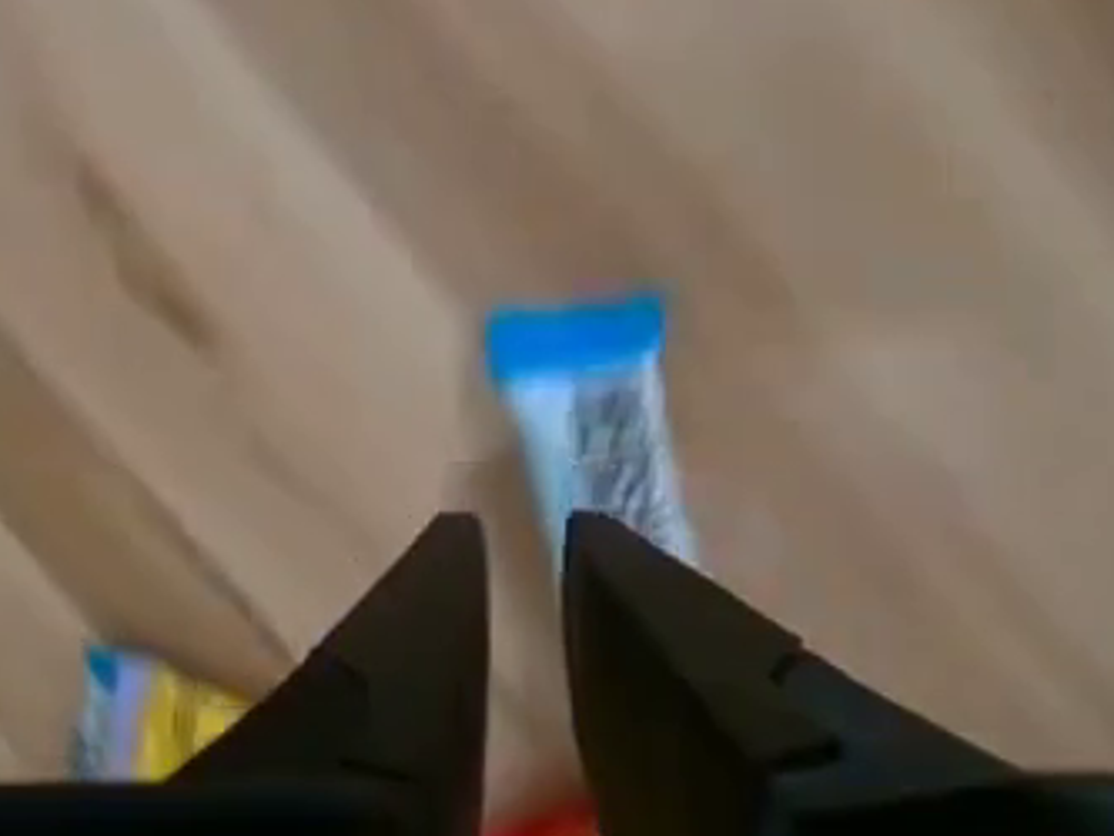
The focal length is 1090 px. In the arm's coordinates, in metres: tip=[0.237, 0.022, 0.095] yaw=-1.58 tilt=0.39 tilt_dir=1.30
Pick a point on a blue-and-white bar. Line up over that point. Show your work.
Blue-and-white bar: pixel (587, 426)
Spot straight below the gripper: (697, 338)
Gap right in the picture ≈ -0.018 m
Gap up in the picture ≈ -0.015 m
Picture right, in the arm's axes = (cos(yaw), sin(yaw)) = (cos(-1.58), sin(-1.58)) = (-0.009, -1.000)
Picture up, in the arm's axes = (-sin(yaw), cos(yaw)) = (1.000, -0.009)
Move = gap right × picture right + gap up × picture up = -0.018 × (-0.009, -1.000) + (-0.015) × (1.000, -0.009) = (-0.015, 0.018) m
Goal = tip + move = (0.237, 0.022) + (-0.015, 0.018) = (0.222, 0.040) m
Length of the move = √((-0.015)² + 0.018²) = 0.023 m
Already lined up (within 0.02 m)? 0.023 ≥ 0.02, so no
